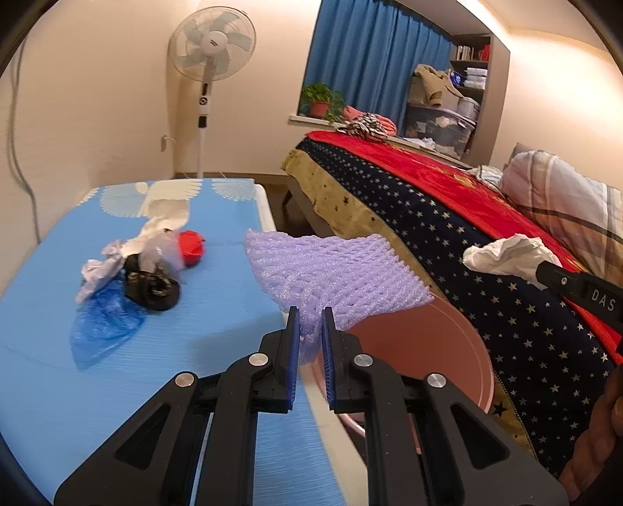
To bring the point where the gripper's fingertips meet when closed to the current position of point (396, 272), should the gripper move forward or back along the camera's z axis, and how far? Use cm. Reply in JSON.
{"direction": "forward", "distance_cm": 5.9}

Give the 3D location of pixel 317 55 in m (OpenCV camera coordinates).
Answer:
(0.059, -1.822, 1.633)

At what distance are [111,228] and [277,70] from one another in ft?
4.611

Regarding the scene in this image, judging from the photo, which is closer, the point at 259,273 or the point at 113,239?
the point at 259,273

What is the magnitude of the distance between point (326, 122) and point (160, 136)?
107.7 centimetres

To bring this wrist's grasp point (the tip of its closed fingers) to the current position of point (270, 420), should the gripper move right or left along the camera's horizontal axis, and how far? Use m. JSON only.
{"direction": "left", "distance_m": 0.030}

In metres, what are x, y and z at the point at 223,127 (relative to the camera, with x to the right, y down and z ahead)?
(-0.552, -0.802, 1.287)

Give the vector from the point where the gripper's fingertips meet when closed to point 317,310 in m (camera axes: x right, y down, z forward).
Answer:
(0.004, -0.001, 0.012)

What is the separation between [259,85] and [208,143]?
0.493 m

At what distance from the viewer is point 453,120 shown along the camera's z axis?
5.632 feet

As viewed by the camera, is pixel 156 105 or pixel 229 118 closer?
pixel 156 105

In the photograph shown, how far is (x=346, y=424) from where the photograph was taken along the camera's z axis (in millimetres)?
166

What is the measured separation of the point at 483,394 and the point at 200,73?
1.530m

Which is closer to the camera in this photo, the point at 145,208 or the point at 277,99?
the point at 145,208

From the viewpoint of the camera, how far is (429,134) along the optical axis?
6.365ft

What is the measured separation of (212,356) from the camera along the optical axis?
19.0cm

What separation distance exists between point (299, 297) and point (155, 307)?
0.177 metres

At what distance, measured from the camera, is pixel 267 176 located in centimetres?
157.6

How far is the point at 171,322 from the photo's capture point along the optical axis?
0.213 m

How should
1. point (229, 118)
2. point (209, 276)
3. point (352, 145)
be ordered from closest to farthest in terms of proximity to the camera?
point (209, 276)
point (352, 145)
point (229, 118)

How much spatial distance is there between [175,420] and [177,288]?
0.740 ft

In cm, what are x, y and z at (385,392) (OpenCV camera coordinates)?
(2.2, 4.1, 6.1)

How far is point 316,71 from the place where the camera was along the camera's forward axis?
5.689 ft

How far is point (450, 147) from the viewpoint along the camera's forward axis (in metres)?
1.905

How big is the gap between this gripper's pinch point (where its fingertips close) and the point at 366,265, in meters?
0.075

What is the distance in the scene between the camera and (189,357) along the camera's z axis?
0.602ft

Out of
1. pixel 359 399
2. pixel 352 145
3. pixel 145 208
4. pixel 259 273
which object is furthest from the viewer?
pixel 352 145
